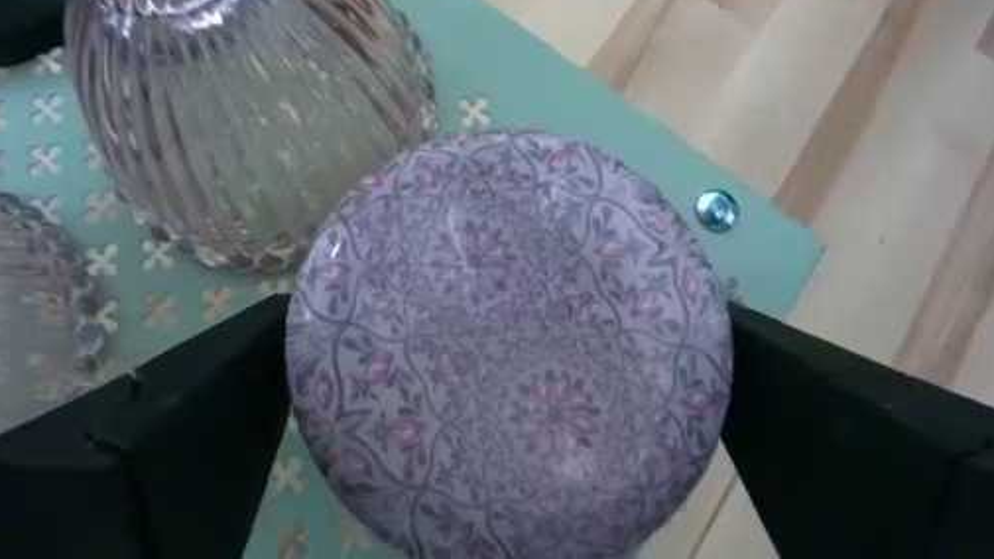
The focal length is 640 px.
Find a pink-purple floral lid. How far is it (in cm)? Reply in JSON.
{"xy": [510, 333], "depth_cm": 8.4}
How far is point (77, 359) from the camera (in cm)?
12.0
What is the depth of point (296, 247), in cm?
12.3
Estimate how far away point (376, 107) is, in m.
0.114
